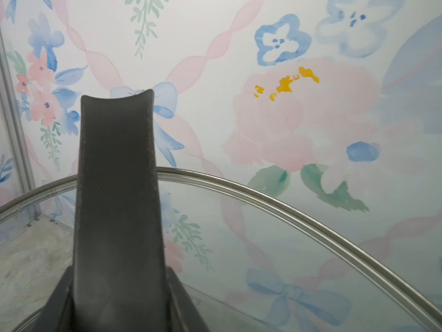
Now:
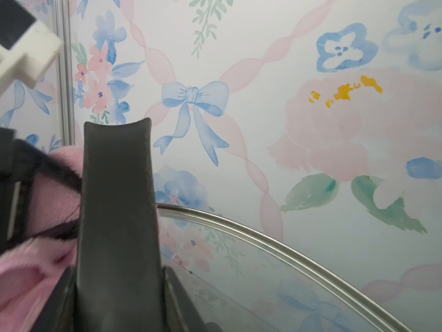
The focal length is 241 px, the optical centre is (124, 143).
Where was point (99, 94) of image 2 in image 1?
[46, 105]
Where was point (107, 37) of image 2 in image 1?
[43, 43]
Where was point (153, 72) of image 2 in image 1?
[98, 77]
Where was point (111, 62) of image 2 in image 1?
[53, 69]
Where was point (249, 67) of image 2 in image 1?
[193, 65]
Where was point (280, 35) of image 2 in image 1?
[220, 31]
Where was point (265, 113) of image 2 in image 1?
[215, 111]
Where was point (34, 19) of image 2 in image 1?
moved
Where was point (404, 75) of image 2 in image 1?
[337, 63]
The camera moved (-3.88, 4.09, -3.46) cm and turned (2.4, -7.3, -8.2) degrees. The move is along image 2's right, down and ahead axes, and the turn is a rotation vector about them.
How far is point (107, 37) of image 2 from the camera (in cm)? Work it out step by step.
In image 1: (43, 43)
Lens distortion: small, but non-square pixels can throw off triangulation
Estimated depth ≈ 62.7 cm
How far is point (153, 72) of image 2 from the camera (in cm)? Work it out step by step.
In image 1: (98, 77)
Lens distortion: small, but non-square pixels can throw off triangulation
Estimated depth ≈ 55.6 cm
